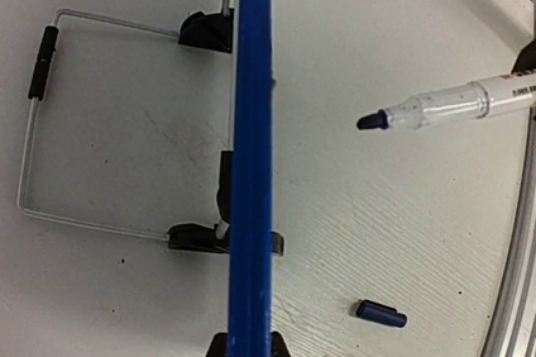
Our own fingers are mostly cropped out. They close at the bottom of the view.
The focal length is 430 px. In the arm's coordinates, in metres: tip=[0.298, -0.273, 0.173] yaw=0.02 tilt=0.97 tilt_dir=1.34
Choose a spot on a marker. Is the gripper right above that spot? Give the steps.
Marker: pixel (494, 96)
Going straight down, the gripper lands at: (158, 337)
Offset right in the picture ≈ 0.047 m
Offset up in the picture ≈ 0.053 m
Picture right, in the arm's axes = (cos(yaw), sin(yaw)) = (cos(0.02), sin(0.02)) = (1.000, 0.020)
Picture up, in the arm's axes = (-sin(yaw), cos(yaw)) = (-0.020, 1.000)
Move = offset right × picture right + offset up × picture up = 0.047 × (1.000, 0.020) + 0.053 × (-0.020, 1.000) = (0.046, 0.054) m
Goal = tip + move = (0.298, -0.273) + (0.046, 0.054) = (0.344, -0.219) m
Distance to move = √(0.046² + 0.054²) = 0.071 m
Lined up (within 0.02 m)? 0.071 ≥ 0.02, so no
